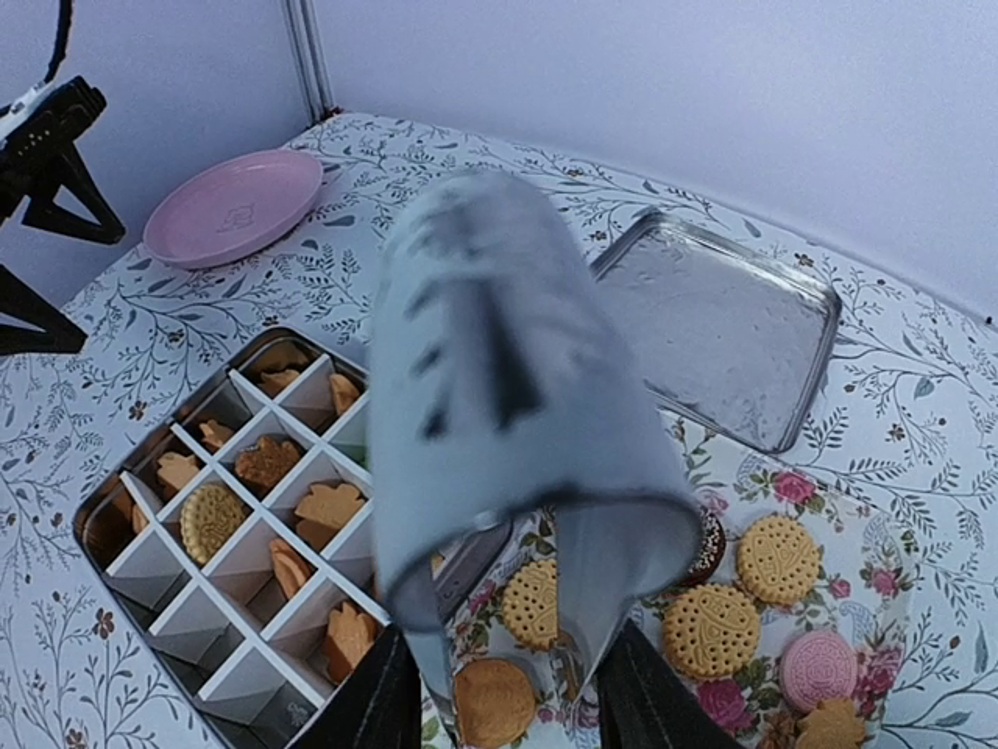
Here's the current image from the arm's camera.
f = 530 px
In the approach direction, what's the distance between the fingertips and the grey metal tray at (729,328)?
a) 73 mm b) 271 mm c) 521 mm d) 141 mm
b

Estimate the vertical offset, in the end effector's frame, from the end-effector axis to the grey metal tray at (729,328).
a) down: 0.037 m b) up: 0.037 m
a

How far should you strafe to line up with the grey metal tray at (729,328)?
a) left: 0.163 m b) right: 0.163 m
b

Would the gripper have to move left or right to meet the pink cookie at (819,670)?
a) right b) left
a

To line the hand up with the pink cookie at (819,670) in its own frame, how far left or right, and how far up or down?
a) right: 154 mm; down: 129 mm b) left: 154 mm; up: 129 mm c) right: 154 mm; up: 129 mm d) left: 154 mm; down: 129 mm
a

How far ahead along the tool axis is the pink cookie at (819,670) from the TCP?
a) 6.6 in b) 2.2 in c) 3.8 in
b

